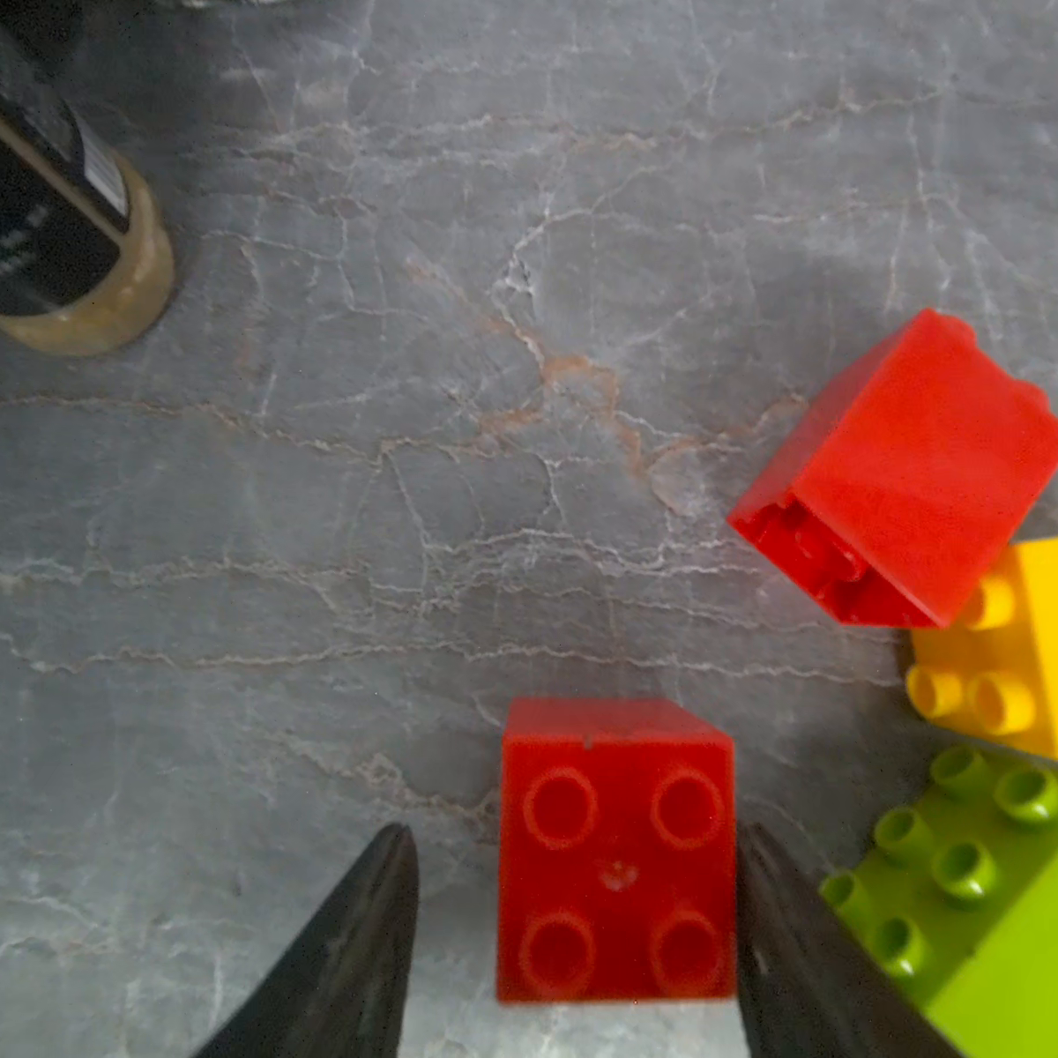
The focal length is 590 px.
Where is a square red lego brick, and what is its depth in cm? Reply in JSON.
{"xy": [616, 852], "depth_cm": 7.6}
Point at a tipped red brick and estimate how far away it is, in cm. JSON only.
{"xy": [914, 468], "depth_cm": 9.4}
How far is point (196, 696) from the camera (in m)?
0.11
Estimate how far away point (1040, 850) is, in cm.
9.1
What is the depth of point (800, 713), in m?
0.12
